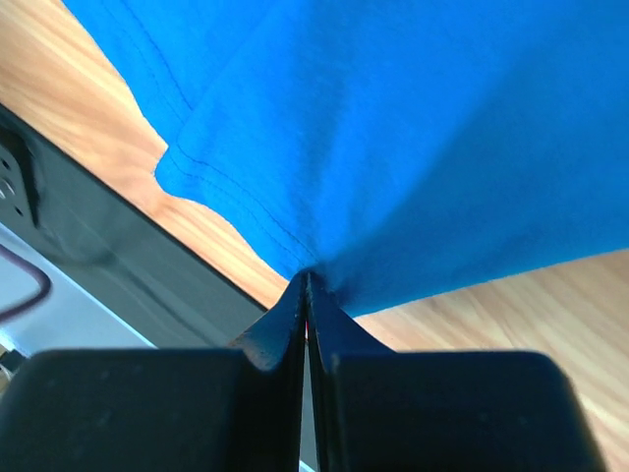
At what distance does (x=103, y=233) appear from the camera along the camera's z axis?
21.2cm

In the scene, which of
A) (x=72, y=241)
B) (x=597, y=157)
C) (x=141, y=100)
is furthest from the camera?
(x=72, y=241)

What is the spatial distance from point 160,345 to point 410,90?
240 mm

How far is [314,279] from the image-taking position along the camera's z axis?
0.137 metres

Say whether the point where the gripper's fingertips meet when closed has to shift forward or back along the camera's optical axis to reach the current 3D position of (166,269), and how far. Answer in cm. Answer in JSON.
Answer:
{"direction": "forward", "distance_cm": 5.2}

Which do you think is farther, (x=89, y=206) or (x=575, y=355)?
(x=89, y=206)

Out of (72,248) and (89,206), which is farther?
(72,248)

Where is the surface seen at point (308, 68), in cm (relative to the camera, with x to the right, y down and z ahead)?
(-0.1, -4.3, 9.9)

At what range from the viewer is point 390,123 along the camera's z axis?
0.319ft

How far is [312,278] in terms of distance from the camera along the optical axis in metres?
0.138

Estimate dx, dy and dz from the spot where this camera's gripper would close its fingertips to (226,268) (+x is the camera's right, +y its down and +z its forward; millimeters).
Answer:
(-38, -4, 28)

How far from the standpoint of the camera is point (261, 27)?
99mm

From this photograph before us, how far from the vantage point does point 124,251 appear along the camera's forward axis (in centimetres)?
21.2

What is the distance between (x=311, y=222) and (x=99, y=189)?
0.404 feet

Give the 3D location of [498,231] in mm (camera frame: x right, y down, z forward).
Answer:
(50, -1, 100)

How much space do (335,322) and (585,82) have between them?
7.5 cm

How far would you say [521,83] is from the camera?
3.12 inches

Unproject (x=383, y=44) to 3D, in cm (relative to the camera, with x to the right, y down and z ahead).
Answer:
(1.7, -4.4, 8.8)

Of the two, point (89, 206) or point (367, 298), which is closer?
point (367, 298)

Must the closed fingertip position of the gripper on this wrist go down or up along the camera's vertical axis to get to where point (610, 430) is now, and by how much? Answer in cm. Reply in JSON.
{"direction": "down", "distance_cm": 4.3}

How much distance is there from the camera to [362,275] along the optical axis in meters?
0.130

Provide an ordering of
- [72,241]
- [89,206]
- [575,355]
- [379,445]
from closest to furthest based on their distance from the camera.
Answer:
[379,445]
[575,355]
[89,206]
[72,241]

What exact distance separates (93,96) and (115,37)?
0.037 metres

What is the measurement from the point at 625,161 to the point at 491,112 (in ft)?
0.094

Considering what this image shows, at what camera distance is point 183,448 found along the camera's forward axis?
0.095 ft

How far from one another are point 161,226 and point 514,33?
16.3 centimetres

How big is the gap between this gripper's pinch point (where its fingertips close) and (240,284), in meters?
0.044
